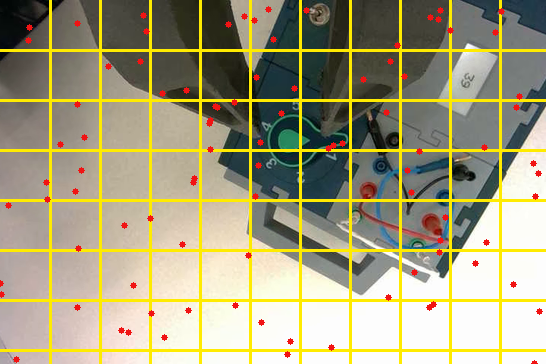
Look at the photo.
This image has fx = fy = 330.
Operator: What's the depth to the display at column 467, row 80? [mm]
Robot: Approximately 259 mm.
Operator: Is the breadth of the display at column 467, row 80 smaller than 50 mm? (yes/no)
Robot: Yes.
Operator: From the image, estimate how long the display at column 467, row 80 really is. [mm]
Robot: Approximately 51 mm.
